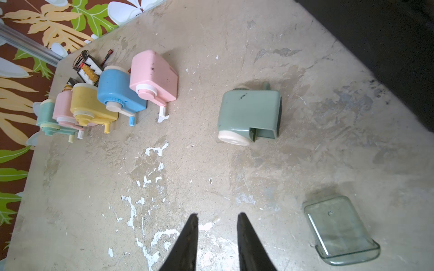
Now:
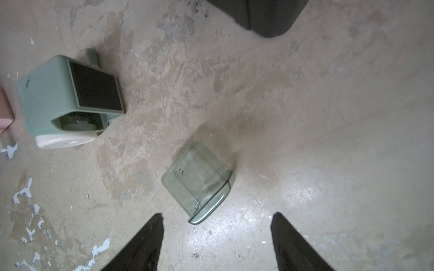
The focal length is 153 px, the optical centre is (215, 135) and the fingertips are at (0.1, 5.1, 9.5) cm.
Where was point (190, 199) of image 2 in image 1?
[330, 240]
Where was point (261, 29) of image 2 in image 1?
out of view
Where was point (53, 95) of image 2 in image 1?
[261, 113]
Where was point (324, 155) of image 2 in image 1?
out of view
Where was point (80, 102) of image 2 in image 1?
[276, 126]
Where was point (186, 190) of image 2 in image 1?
[327, 231]
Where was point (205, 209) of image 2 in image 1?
[346, 258]
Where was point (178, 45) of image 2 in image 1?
[350, 112]
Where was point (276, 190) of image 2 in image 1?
out of view
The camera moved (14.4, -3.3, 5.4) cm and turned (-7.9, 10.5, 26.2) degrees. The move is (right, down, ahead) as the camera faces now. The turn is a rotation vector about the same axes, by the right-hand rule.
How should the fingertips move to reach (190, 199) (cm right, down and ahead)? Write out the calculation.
In image 1: (330, 240)
Lens distortion: small
Without the rotation = (330, 240) rotated by (7.9, -10.5, -26.2) degrees = (310, 158)
Shift in x = 310 - 190 = 120 px
Pixels from centre = 310 - 215 = 95 px
Depth = (focal length * move right - pixels from centre * move ahead) / shift = (153 * 14.4 - 95 * 5.4) / 120 = (2203.2 - 513) / 120 = 1690.2 / 120 = 14.1 cm
Right of the camera: about -2.4 cm
Down from the camera: about 5.5 cm
From the fingertips = (right, down, depth) - fingertips = (-2.4, 5.5, 14.1) - (0.1, 5.1, 9.5) = (-2.5, 0.4, 4.6) cm
Between the fingers? no
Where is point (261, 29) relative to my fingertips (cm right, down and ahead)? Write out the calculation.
In image 1: out of view, so can't triangulate
Depth: about 12.9 cm
Right of the camera: about 3.8 cm
Down from the camera: about -8.4 cm
From the fingertips = (right, down, depth) - fingertips = (3.8, -8.4, 12.9) - (0.1, 5.1, 9.5) = (3.7, -13.5, 3.4) cm
Between the fingers? no
